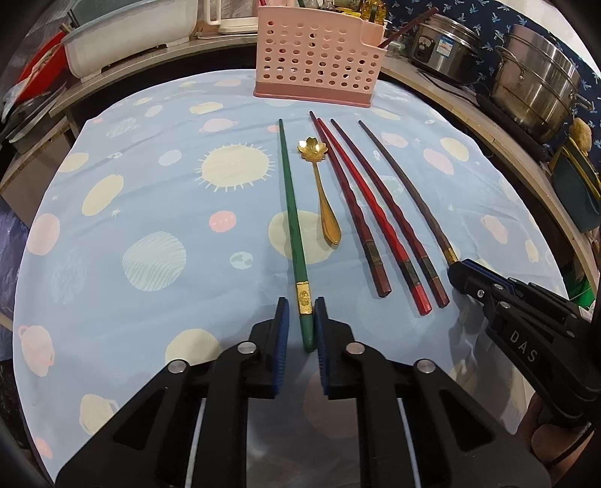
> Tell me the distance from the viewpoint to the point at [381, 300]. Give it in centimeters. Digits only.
14
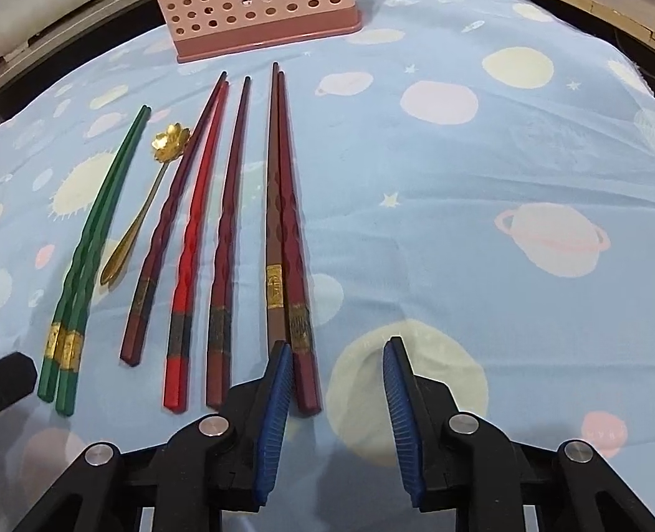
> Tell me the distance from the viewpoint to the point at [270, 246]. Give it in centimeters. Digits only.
16
